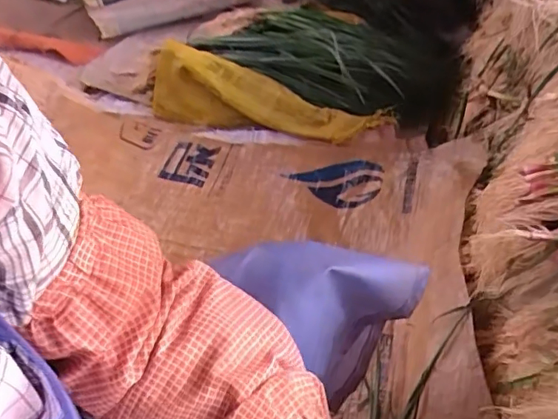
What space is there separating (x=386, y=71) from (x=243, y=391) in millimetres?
1017

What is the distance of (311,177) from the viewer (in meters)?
1.073

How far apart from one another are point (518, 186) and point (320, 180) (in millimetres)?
478

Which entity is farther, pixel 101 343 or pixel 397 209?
pixel 397 209

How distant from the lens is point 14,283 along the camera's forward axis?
0.816 feet

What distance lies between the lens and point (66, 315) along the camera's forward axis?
296mm

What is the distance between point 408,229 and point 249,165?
0.364 meters

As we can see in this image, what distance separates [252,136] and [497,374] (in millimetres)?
713

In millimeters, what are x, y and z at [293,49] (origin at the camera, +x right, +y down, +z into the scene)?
(33, -367, 1219)

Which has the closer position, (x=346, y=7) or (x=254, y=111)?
(x=254, y=111)

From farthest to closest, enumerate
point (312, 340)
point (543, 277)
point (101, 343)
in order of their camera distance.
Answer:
point (543, 277), point (312, 340), point (101, 343)

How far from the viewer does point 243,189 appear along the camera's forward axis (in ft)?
3.507

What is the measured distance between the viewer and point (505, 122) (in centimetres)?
82.2

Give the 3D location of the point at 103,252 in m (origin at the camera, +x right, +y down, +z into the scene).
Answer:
(-0.101, 0.025, 0.307)

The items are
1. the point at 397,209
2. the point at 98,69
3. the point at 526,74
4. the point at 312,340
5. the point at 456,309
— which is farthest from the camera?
the point at 98,69

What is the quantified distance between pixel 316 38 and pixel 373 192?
0.389m

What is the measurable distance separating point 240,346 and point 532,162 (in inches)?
19.12

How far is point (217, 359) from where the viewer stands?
337 mm

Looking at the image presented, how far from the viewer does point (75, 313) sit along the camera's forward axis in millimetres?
297

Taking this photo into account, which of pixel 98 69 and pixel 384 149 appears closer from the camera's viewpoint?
pixel 384 149

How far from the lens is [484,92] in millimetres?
953

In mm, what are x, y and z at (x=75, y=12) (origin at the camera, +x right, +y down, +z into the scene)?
(-637, -618, 1670)

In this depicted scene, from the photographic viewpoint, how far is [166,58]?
3.933 ft
